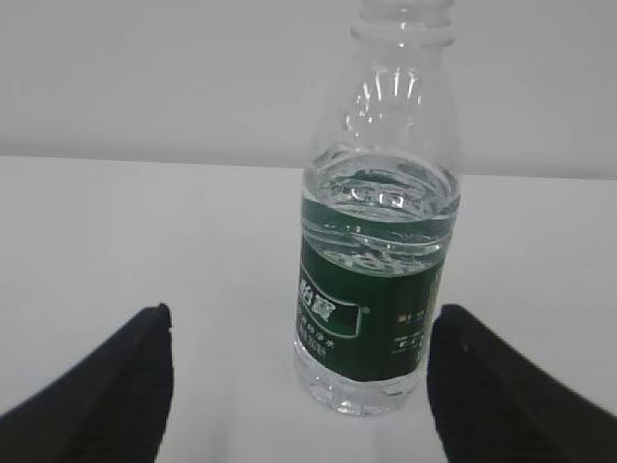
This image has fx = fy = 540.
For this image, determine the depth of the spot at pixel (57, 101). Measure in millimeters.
418
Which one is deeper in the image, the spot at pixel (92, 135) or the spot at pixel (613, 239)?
spot at pixel (92, 135)
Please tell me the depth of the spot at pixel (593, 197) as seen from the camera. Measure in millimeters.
414
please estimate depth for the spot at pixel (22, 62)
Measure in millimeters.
400
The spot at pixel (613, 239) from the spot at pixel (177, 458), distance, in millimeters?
308
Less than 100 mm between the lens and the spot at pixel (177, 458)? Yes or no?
No
